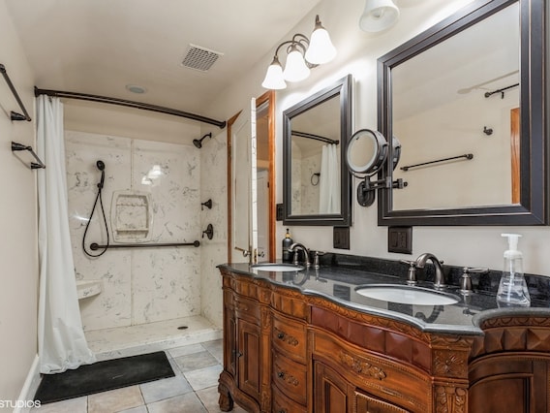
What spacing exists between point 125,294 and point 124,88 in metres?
2.16

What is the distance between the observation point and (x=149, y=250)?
3.56 metres

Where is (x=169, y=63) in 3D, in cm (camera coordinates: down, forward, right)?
(-120, 263, -88)

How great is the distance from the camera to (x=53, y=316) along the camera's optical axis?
8.14ft

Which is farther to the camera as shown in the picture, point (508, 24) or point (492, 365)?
point (508, 24)

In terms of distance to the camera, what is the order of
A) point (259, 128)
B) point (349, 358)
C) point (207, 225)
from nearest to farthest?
point (349, 358) → point (259, 128) → point (207, 225)

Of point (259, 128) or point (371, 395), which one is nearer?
point (371, 395)

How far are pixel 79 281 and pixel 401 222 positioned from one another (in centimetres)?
317

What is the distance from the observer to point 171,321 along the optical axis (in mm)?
3536

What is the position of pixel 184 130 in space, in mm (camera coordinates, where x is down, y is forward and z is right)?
(-919, 3795, -1098)

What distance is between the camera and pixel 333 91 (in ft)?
5.97

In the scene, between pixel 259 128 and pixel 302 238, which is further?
pixel 259 128

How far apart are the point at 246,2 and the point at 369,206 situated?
1444mm

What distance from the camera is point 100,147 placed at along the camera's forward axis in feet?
10.9

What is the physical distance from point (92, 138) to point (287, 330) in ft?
9.98

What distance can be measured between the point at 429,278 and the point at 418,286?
0.37ft

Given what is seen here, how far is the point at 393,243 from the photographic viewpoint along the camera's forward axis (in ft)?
4.85

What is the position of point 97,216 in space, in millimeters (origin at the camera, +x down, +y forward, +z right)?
(108, 3310, -1885)

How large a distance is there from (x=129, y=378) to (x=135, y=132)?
8.12ft

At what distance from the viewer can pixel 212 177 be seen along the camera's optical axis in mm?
3458

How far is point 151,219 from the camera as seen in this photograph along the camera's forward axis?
3573 millimetres

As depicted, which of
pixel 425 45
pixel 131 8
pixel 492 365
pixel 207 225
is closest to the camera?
pixel 492 365

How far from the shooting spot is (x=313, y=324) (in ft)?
3.98
